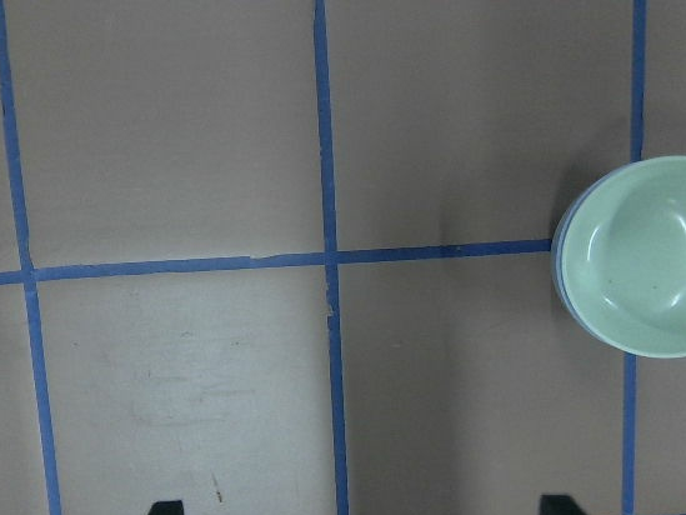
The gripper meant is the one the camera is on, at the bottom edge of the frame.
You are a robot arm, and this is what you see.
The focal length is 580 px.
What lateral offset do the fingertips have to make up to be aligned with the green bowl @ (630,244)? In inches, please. It's 9 inches right.
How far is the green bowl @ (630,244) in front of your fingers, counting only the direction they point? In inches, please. Approx. 12 inches.
